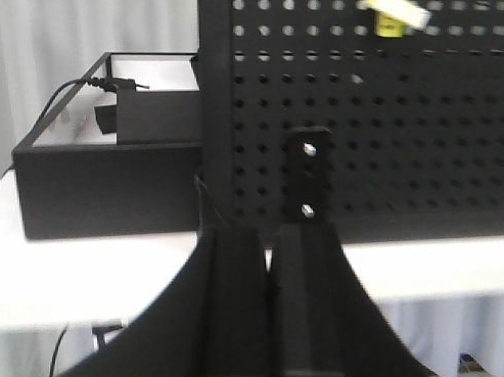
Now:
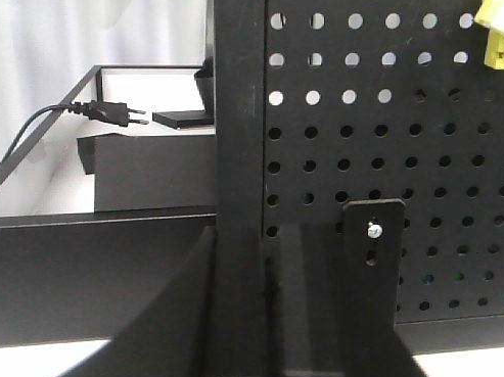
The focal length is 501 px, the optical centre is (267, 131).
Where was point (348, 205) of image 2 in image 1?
[291, 132]
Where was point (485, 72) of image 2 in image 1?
[378, 39]
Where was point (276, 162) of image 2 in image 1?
[241, 101]
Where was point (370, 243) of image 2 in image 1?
[308, 160]
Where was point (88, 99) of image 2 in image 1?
[102, 76]
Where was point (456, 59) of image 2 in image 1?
[357, 31]
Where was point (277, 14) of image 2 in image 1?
[238, 0]
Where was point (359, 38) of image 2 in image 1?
[292, 16]
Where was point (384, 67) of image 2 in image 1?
[310, 36]
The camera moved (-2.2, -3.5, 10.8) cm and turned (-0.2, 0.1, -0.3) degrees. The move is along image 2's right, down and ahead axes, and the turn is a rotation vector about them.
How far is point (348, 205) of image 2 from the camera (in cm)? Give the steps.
In image 1: (291, 132)
Lens distortion: small
Without the rotation = (291, 132) rotated by (0.2, -0.1, 0.3) degrees = (290, 130)
Disparity in y = 130 - 205 = -75 px
Pixels from centre = 130 - 131 = -1 px
Depth = (focal length * move down - pixels from centre * move ahead) / disparity = (501 * (-3.5) - (-1) * 10.8) / (-75) = (-1753.5 - (-10.8)) / (-75) = -1742.7 / (-75) = 23.2 cm
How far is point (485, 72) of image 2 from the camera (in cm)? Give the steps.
In image 1: (378, 39)
Lens distortion: small
Without the rotation = (378, 39) rotated by (0.2, -0.1, 0.3) degrees = (378, 38)
Disparity in x = 378 - 485 = -107 px
Pixels from centre = 378 - 267 = 111 px
Depth = (focal length * move right - pixels from centre * move ahead) / disparity = (501 * (-2.2) - 111 * 10.8) / (-107) = (-1102.2 - 1198.8) / (-107) = -2301 / (-107) = 21.5 cm
